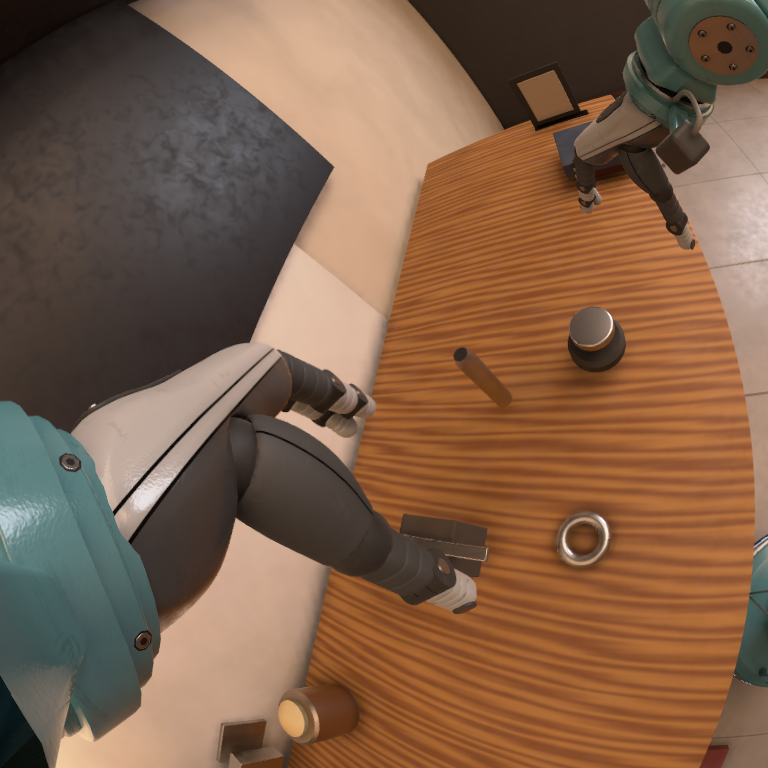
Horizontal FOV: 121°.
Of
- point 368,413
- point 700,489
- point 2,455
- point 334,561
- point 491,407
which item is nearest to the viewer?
point 2,455

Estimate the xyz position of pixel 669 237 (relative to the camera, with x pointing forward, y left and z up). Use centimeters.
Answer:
(46.7, -50.7, 26.0)

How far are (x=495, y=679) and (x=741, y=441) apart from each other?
0.460m

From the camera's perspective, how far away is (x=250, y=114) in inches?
23.87

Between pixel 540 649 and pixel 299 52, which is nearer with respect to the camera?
pixel 540 649

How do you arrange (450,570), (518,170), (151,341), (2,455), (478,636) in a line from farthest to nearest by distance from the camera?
1. (518,170)
2. (151,341)
3. (478,636)
4. (450,570)
5. (2,455)

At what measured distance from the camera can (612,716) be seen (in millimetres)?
248

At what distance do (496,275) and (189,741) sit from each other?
43.50 inches

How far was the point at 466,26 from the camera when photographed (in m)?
1.681

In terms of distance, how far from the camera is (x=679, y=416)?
376 millimetres

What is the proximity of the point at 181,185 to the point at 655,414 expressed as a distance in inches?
32.62

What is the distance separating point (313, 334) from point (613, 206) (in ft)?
2.216

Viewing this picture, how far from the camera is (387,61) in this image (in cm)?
116.2

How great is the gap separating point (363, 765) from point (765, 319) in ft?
6.190

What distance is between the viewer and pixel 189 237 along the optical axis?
20.19 inches

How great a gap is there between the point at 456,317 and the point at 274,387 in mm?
661

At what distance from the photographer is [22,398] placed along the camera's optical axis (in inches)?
11.95

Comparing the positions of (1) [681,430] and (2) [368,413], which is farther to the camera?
(1) [681,430]

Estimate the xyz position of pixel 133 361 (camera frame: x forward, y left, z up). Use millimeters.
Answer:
(437, 361, 32)

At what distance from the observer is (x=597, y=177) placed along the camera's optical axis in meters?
0.624

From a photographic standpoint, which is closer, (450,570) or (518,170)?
(450,570)

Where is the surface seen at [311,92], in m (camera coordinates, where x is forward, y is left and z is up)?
(0.805, 0.211, 0.850)

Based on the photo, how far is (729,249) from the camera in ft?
3.410
